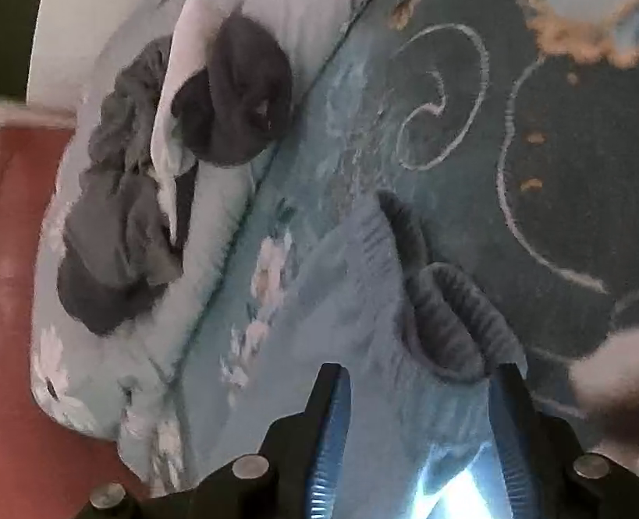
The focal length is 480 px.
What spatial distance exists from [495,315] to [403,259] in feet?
0.20

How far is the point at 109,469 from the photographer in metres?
0.91

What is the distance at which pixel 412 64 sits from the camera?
24.0 cm

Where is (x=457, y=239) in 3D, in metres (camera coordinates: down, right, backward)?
(-0.008, 0.058, -0.197)

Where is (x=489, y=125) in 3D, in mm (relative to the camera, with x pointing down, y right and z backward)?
(-56, 69, -185)

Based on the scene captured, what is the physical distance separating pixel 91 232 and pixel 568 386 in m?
0.56

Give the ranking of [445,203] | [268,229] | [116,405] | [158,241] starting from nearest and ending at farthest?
[445,203] < [268,229] < [158,241] < [116,405]

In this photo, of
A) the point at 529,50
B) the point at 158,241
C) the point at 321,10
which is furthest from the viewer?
the point at 158,241

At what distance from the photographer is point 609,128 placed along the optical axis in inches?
5.22

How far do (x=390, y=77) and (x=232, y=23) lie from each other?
0.638 feet

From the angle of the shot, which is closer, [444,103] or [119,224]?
[444,103]

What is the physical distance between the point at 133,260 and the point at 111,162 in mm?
145

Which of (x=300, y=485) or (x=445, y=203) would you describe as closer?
(x=300, y=485)

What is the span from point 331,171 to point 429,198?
10.4 cm

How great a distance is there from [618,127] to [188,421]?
644 millimetres

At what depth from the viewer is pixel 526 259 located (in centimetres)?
16.2

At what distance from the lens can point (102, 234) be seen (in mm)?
545

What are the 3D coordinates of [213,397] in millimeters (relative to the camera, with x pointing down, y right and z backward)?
(152, -122, -513)

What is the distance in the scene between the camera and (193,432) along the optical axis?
60.4 centimetres

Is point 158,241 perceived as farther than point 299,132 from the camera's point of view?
Yes

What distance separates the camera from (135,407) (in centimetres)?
80.2

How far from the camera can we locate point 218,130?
15.40 inches

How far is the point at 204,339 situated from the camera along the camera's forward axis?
56.6 centimetres
